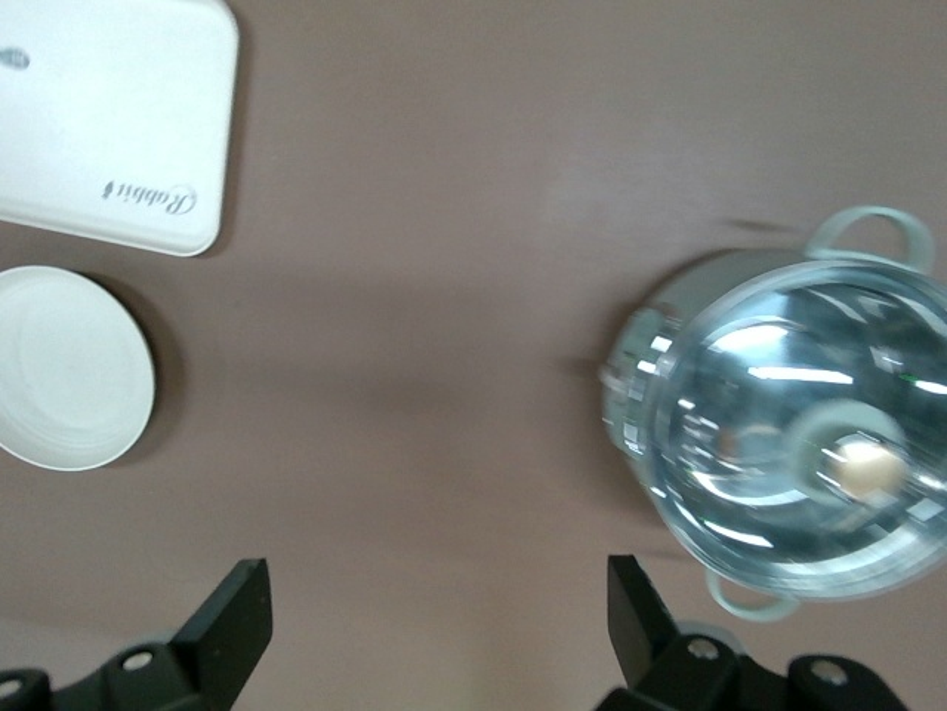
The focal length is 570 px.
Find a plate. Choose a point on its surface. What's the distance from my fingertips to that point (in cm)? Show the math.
Where the fingertips would meet: at (439, 566), depth ≈ 16.4 cm
Plate: at (77, 371), depth ≈ 56.1 cm
Forward = object depth − fingertip depth = 56.1 − 16.4 = 39.7 cm
Right of the fingertips ≈ -38.4 cm
Down from the fingertips ≈ -4.7 cm
Total distance = √(forward² + right² + down²) = √(39.7² + (-38.4)² + (-4.7)²) = 55.4 cm
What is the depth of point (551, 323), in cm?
51.4
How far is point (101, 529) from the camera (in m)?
0.593
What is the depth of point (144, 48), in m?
0.486
